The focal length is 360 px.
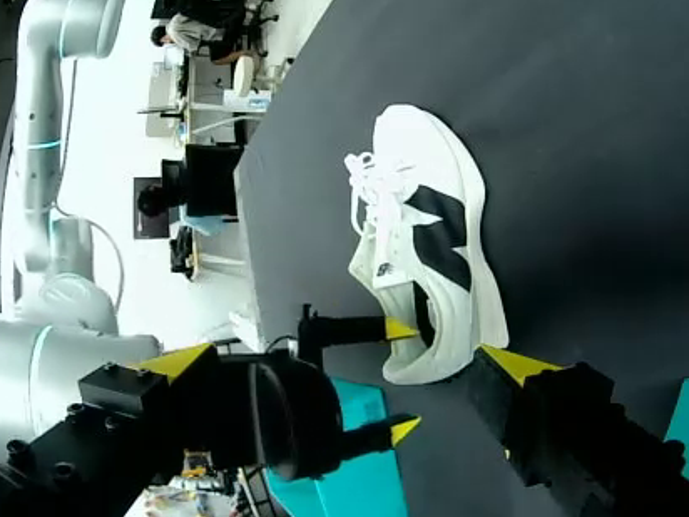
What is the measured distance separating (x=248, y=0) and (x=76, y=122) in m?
2.266

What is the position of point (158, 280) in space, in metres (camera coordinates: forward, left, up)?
(2.873, 1.673, -0.233)

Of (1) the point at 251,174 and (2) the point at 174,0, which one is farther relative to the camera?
(2) the point at 174,0

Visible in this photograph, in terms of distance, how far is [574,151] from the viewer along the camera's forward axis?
23.7 cm

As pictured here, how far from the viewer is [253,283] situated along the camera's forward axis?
3.474 feet

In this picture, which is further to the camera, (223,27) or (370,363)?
(223,27)

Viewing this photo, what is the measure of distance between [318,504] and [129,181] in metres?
3.241

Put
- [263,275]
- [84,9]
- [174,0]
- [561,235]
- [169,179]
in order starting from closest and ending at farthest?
1. [561,235]
2. [84,9]
3. [263,275]
4. [169,179]
5. [174,0]

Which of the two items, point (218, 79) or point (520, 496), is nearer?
point (520, 496)

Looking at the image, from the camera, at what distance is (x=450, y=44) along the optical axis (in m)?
0.326

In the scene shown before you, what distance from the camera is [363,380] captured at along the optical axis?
0.565 m

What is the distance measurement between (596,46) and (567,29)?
0.032m

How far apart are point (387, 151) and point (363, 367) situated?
35.6 cm

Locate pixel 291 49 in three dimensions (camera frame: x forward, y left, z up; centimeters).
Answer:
(251.5, 44.1, 170.3)

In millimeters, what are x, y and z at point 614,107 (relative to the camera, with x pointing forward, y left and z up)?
(196, -211, 109)

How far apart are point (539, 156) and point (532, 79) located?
72mm

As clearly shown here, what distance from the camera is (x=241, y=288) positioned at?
3262mm

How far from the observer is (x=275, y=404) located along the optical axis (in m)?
0.168

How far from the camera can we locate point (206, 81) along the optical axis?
9.909 ft

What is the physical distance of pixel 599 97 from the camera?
0.674 feet

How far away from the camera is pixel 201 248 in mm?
3041

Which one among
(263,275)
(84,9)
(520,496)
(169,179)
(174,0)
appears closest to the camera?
(520,496)

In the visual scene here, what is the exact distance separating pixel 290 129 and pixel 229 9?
3265 mm
